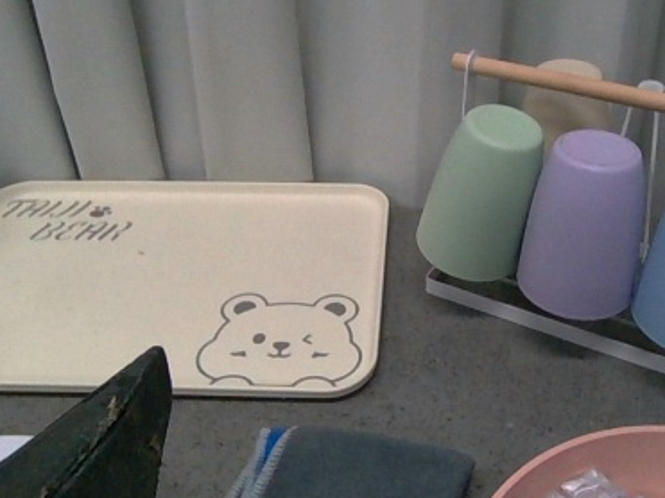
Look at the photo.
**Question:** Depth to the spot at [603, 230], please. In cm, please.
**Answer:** I'd say 41.9 centimeters.

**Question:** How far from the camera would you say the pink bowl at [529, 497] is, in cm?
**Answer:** I'd say 30.9 centimeters.

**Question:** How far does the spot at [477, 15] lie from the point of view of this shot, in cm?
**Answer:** Around 58.1 centimeters.

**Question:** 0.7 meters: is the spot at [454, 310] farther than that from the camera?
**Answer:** No.

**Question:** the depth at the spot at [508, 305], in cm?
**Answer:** It's about 52.7 centimeters away.

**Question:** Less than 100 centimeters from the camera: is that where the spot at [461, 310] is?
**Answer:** Yes.

